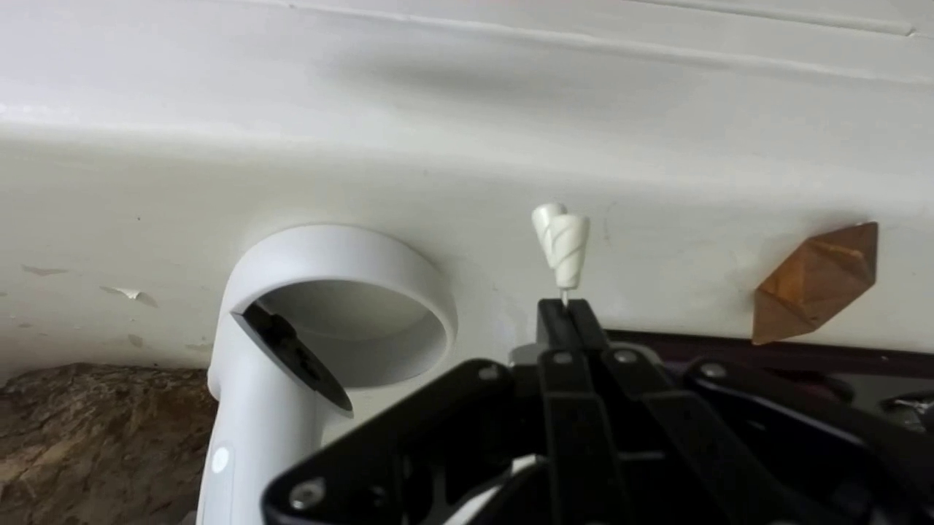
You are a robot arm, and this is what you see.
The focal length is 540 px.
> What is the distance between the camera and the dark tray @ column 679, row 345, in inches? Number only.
10.6
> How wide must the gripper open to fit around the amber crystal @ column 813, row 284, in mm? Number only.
31
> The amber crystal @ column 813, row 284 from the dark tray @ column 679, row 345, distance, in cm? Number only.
7.0
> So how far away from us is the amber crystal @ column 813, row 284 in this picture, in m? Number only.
0.217
